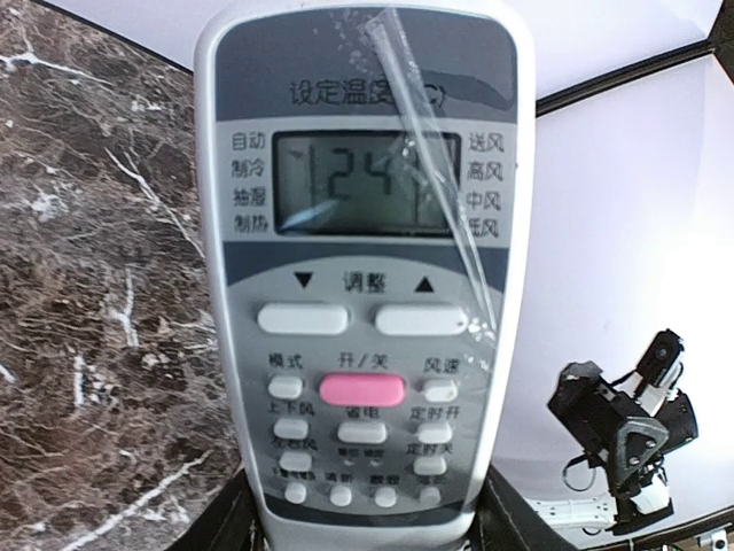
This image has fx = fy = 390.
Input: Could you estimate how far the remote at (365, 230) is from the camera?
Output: Roughly 5.8 centimeters from the viewpoint.
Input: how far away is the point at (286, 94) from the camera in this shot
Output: Approximately 5.4 centimeters.
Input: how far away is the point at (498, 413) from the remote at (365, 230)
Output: Somewhere around 4.2 centimeters.
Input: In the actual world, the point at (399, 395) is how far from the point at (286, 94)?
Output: Approximately 5.2 centimeters.
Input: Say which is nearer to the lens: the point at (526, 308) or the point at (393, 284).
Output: The nearer one is the point at (393, 284).
